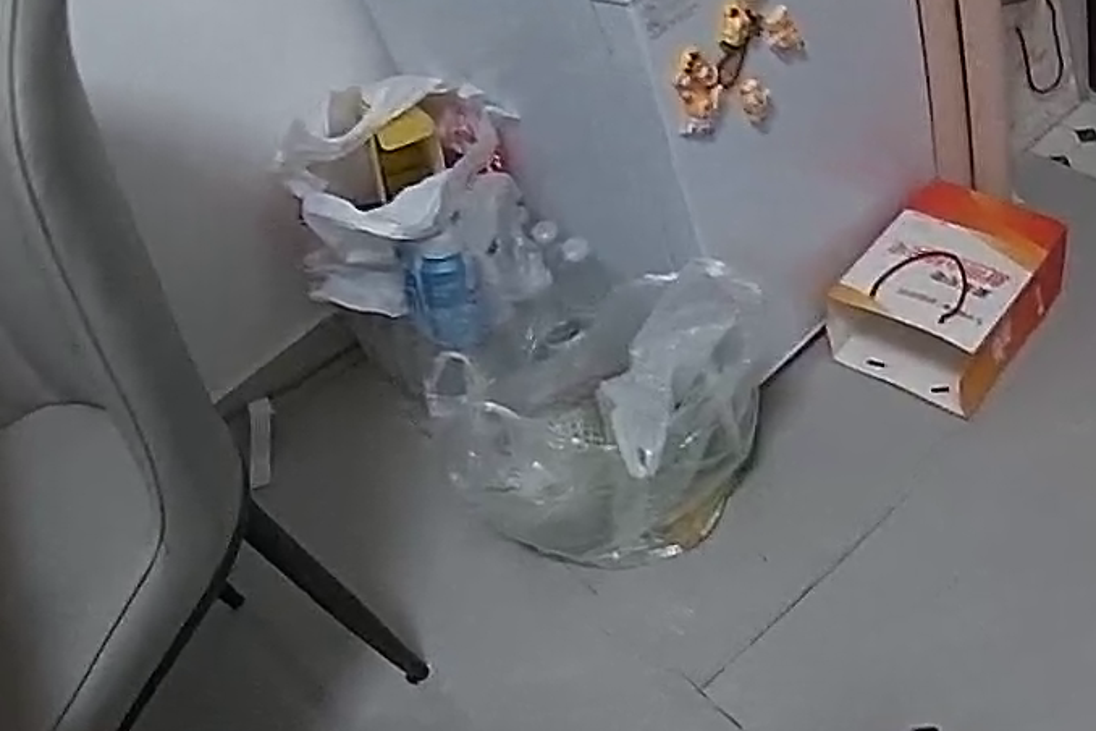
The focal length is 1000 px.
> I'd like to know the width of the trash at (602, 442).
My estimate is 33.8 centimetres.
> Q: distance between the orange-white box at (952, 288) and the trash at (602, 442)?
I get 46.1 centimetres.
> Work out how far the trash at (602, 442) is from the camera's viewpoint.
Around 101.3 centimetres.
